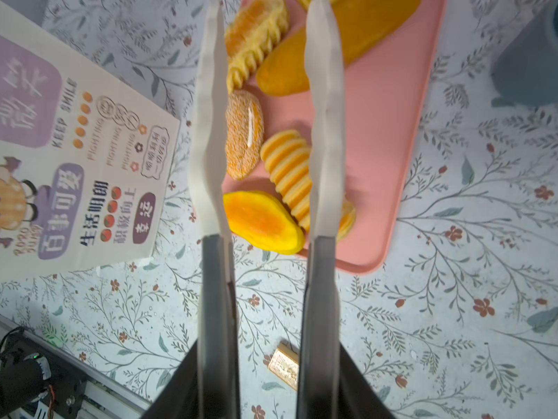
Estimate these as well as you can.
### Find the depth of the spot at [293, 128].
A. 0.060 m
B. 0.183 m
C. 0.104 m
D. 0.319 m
D

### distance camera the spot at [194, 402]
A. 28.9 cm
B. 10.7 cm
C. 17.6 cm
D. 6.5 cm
D

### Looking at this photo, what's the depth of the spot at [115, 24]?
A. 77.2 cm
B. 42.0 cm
B

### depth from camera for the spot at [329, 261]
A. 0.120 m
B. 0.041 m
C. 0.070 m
C

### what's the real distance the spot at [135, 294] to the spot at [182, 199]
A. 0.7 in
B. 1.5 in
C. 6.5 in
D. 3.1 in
C

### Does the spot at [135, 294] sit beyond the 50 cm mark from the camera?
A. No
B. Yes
A

